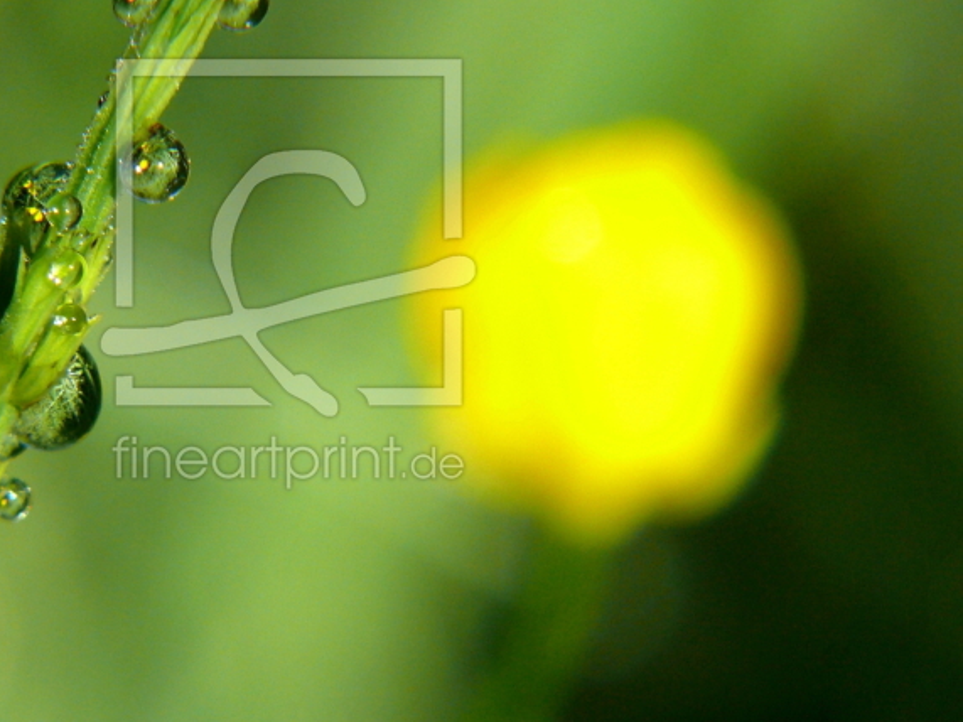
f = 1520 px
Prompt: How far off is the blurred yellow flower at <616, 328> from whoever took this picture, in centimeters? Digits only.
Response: 7.9

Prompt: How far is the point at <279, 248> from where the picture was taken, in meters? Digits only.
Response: 0.076

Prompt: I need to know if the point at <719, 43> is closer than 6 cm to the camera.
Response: no

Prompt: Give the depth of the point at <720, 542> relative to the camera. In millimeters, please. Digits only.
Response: 74

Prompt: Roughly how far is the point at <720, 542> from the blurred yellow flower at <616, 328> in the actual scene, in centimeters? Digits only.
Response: 1.2

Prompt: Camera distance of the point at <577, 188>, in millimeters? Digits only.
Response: 83

